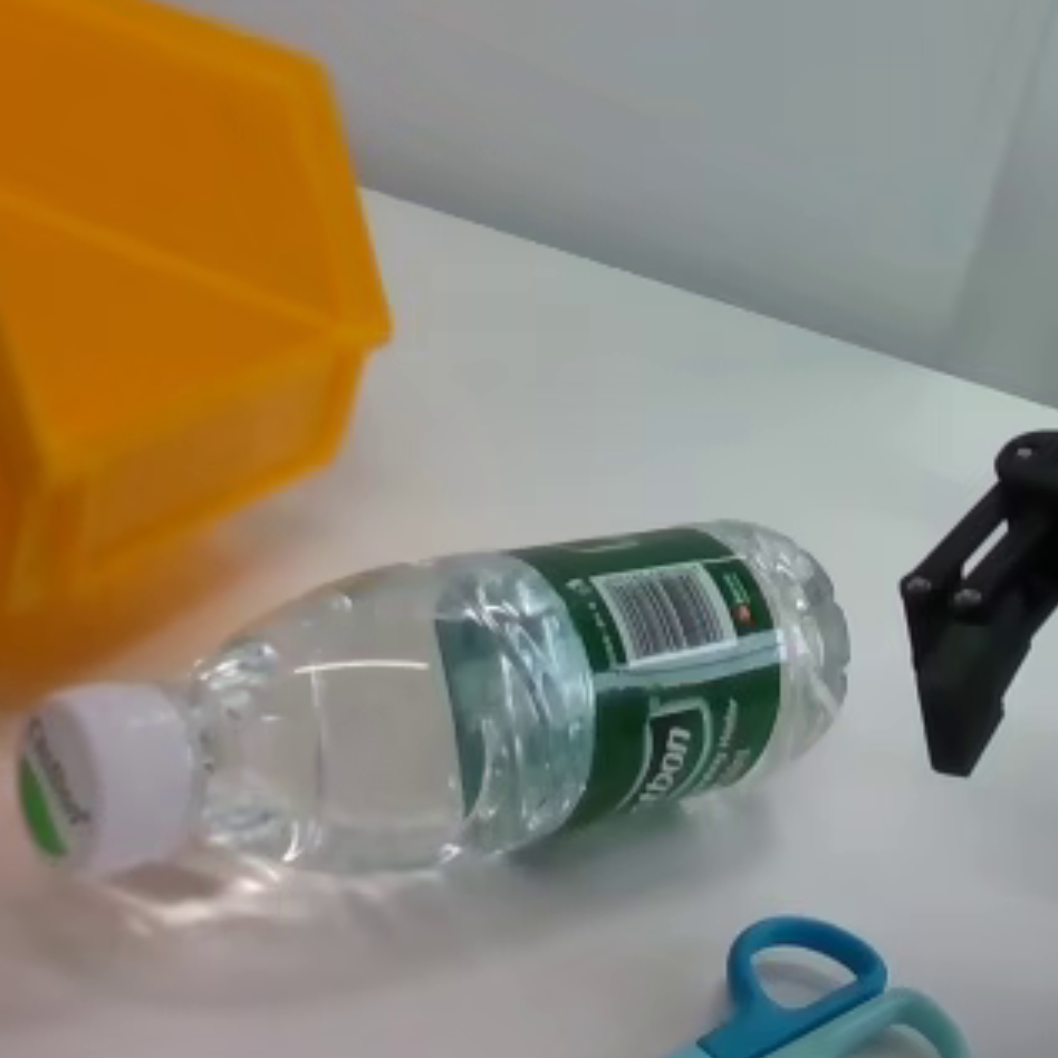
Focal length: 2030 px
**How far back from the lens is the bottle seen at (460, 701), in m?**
Around 0.385 meters.

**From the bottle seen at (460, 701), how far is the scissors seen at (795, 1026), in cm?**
Around 8.7 centimeters.

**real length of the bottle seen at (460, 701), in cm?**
Around 17.7 centimeters.

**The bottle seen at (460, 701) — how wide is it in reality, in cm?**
Around 5.8 centimeters.

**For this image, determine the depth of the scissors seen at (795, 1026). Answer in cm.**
Around 38.1 centimeters.

